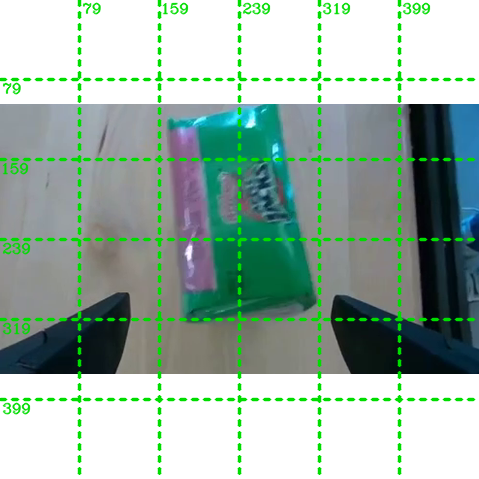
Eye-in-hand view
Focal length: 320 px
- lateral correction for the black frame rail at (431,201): Right: 15.5 cm.
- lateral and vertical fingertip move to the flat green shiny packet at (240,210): Right: 0.2 cm, then up: 3.5 cm.
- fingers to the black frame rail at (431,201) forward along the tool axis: 12.7 cm.
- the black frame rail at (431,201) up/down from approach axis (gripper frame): Up: 1.4 cm.
